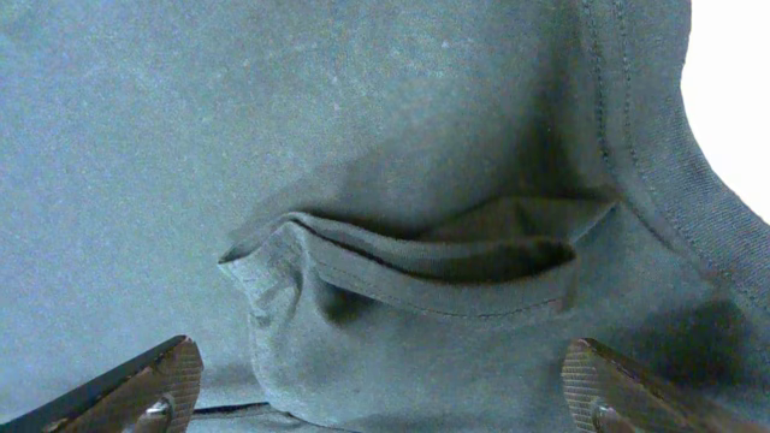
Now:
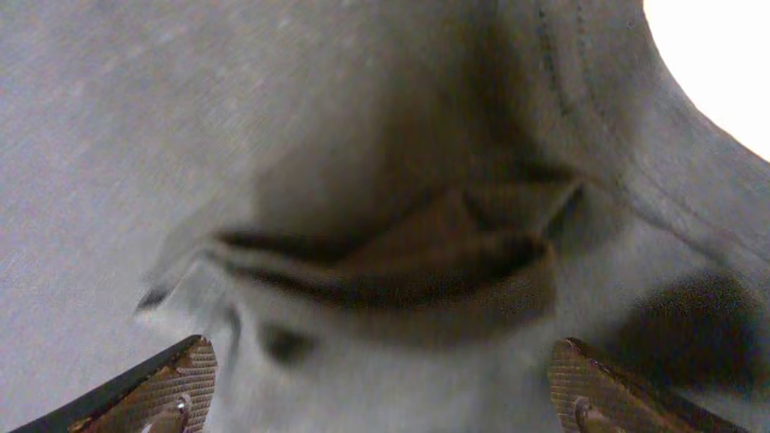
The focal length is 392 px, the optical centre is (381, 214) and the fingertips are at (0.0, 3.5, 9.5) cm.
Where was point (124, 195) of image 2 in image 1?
[228, 163]
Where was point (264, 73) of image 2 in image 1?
[368, 87]
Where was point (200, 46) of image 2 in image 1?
[323, 59]
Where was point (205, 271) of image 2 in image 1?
[289, 233]
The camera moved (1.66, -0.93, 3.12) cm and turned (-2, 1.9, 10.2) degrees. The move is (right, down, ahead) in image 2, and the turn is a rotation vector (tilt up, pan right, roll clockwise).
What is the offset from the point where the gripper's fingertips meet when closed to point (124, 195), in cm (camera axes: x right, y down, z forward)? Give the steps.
Match in image 1: (228, 163)
Lens distortion: small
Corrected for the turn = (228, 163) rotated by (2, -1.9, -10.2) degrees = (204, 178)
Disparity in x = 204 - 124 = 80 px
Pixels from centre = 204 - 381 = -177 px
Depth = (focal length × move right - pixels from centre × move ahead) / disparity = (392 × 1.66 - (-177) × 3.12) / 80 = (650.72 - (-552.24)) / 80 = 1202.96 / 80 = 15.0 cm
Right of the camera ≈ -10.0 cm
Down from the camera ≈ -0.8 cm
Offset = (right, down, depth) - fingertips = (-10.0, -0.8, 15.0) - (0.0, 3.5, 9.5) = (-10.0, -4.3, 5.5) cm
Would closing now pinch that exact spot? no
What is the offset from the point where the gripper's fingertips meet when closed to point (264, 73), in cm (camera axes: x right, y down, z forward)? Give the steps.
Match in image 1: (368, 87)
Lens distortion: small
Corrected for the turn = (368, 87) rotated by (2, -1.9, -10.2) degrees = (331, 77)
Disparity in x = 331 - 264 = 67 px
Pixels from centre = 331 - 381 = -50 px
Depth = (focal length × move right - pixels from centre × move ahead) / disparity = (392 × 1.66 - (-50) × 3.12) / 67 = (650.72 - (-156)) / 67 = 806.72 / 67 = 12.0 cm
Right of the camera = (x - centre x) × depth / focal length = (264 - 381) × 12.0 / 392 = -3.6 cm
Down from the camera = (y - centre y) × depth / focal length = (73 - 214) × 12.0 / 392 = -4.3 cm
Offset = (right, down, depth) - fingertips = (-3.6, -4.3, 12.0) - (0.0, 3.5, 9.5) = (-3.6, -7.8, 2.5) cm
Would closing now pinch that exact spot? no
